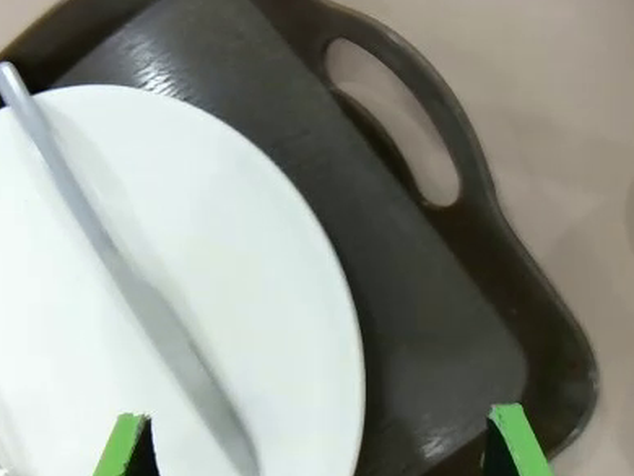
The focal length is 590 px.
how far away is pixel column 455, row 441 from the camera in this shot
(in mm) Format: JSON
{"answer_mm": 231}
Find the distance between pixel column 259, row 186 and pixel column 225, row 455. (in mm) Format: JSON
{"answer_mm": 110}
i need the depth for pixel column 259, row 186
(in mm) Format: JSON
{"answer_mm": 230}
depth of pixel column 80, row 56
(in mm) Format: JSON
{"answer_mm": 274}
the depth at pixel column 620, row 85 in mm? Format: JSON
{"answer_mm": 242}
